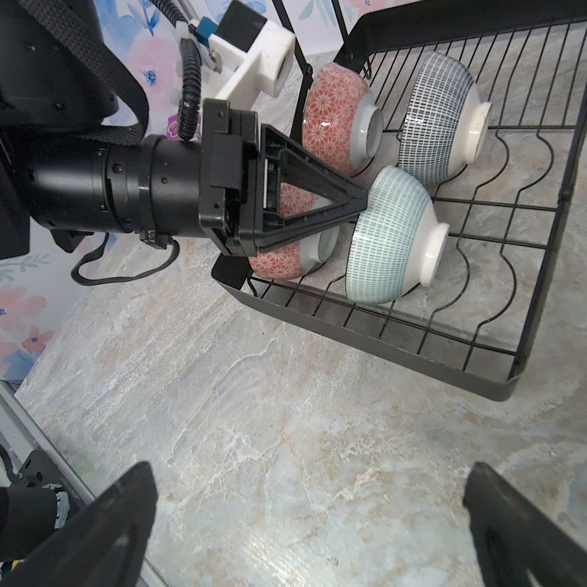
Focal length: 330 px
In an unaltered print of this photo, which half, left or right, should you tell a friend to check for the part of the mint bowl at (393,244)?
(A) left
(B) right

B

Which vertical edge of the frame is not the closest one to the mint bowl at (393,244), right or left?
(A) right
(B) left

B

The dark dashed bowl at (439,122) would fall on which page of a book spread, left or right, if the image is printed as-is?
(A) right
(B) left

A

